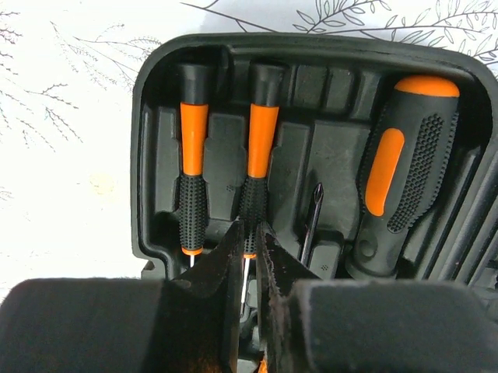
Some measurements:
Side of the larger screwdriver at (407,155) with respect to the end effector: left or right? right
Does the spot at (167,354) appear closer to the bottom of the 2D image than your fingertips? yes
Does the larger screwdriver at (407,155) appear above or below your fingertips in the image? above
